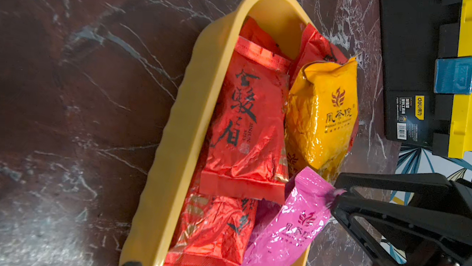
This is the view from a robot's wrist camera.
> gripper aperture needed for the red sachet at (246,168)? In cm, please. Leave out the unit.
4.2
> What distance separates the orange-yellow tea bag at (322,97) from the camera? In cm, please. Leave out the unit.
15.8
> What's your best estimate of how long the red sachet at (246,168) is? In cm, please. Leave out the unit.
9.7
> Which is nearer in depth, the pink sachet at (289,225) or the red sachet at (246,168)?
red sachet
